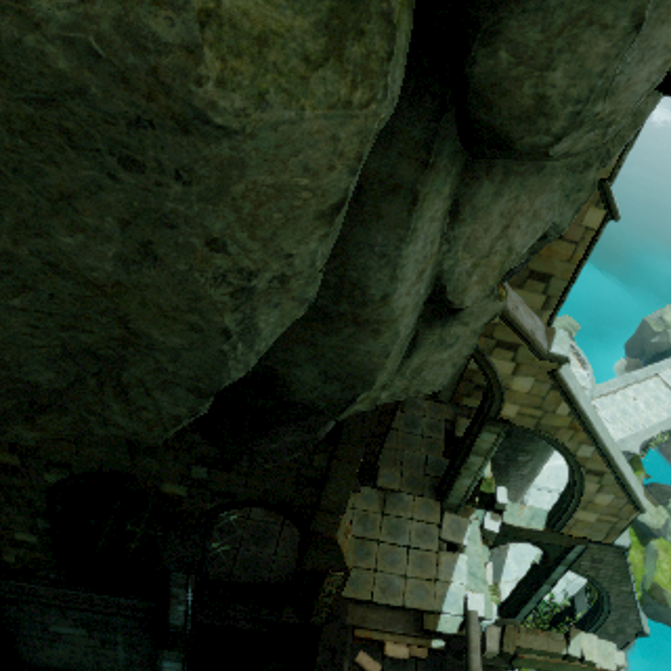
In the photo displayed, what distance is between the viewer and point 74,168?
4096 millimetres

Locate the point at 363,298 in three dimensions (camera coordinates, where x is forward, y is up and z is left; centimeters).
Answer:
(660, 37, -32)

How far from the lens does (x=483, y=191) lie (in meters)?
6.47

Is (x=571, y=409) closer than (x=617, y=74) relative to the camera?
No

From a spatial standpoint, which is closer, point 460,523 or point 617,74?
point 617,74

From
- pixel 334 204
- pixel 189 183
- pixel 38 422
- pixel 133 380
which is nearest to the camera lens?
pixel 189 183

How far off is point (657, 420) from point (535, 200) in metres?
34.2

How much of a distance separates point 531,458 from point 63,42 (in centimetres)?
2565

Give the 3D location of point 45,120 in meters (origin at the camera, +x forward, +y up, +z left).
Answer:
(3.79, 1.12, 1.45)

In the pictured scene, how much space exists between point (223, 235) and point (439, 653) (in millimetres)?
17003

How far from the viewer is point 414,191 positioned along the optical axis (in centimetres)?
571

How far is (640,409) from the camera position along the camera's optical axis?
36627 mm

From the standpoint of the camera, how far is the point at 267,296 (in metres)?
4.95

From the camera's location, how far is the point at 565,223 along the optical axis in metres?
7.49

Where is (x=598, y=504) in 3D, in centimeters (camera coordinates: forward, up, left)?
(1996, -528, -824)

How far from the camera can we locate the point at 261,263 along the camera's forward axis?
4.67m

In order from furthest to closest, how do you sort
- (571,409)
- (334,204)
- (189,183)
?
1. (571,409)
2. (334,204)
3. (189,183)

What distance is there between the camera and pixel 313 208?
440 cm

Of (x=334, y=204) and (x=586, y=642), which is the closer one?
(x=334, y=204)

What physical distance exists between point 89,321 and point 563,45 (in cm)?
382

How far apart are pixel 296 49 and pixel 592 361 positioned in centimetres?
4834

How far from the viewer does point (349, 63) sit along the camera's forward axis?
3.67 m

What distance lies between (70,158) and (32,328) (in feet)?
6.19
